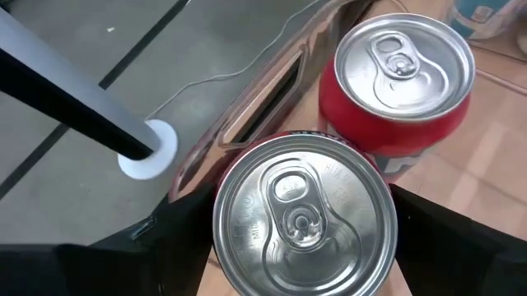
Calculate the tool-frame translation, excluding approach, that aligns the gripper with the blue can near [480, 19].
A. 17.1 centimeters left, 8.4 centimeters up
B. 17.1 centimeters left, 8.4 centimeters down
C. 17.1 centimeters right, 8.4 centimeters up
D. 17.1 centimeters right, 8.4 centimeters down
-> C.
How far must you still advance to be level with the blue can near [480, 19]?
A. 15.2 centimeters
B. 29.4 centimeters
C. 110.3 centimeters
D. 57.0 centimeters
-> A.
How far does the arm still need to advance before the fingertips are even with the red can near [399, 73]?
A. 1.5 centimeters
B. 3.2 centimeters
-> A.
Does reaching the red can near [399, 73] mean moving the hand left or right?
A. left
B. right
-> B.
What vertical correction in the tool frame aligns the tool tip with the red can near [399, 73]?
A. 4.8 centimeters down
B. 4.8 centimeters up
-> B.
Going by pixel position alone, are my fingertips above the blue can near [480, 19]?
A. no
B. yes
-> A.
